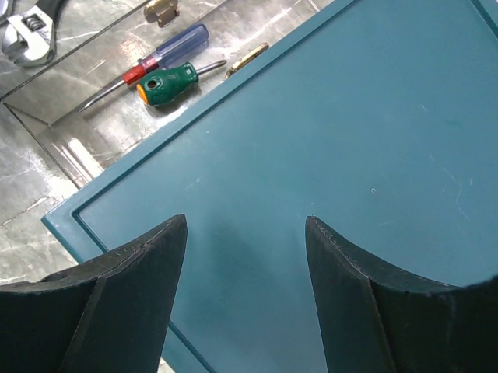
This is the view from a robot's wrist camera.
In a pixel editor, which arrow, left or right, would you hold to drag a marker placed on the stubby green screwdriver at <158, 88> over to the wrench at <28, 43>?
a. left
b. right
a

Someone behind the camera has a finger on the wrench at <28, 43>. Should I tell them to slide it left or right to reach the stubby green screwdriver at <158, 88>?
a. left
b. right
b

